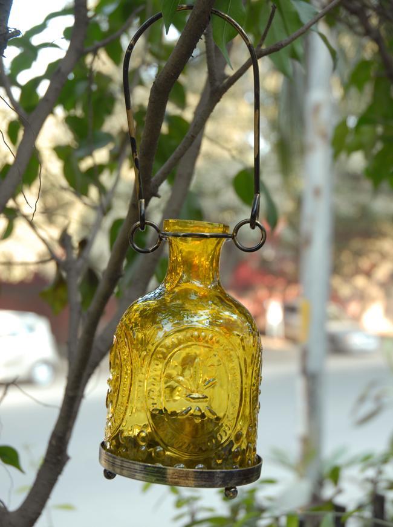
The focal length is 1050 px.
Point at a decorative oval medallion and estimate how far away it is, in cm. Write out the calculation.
Location: (193, 390)
Edge pixels: (191, 456), (196, 328)
Size in the image = √((196 − 191)² + (456 − 328)²) = 128 px
Physical size ≈ 8.1 cm
Distance = focal length × physical size / size in the image = 1050 × 8.1 / 128 = 66.4 cm
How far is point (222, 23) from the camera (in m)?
0.69
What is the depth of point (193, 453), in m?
0.66
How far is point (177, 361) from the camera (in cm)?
66.3
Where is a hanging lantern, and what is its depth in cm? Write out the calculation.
Location: (187, 357)
Edge pixels: (179, 483), (183, 9)
Size in the image = √((183 − 179)² + (483 − 9)²) = 474 px
Physical size ≈ 30.2 cm
Distance = focal length × physical size / size in the image = 1050 × 30.2 / 474 = 66.9 cm
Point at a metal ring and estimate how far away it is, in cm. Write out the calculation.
Location: (243, 246)
Edge pixels: (232, 233), (265, 239)
Size in the image = √((265 − 232)² + (239 − 233)²) = 34 px
Physical size ≈ 2.2 cm
Distance = focal length × physical size / size in the image = 1050 × 2.2 / 34 = 67.9 cm
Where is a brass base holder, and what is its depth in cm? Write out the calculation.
Location: (179, 473)
Edge pixels: (101, 465), (255, 480)
Size in the image = √((255 − 101)² + (480 − 465)²) = 155 px
Physical size ≈ 9.5 cm
Distance = focal length × physical size / size in the image = 1050 × 9.5 / 155 = 64.4 cm
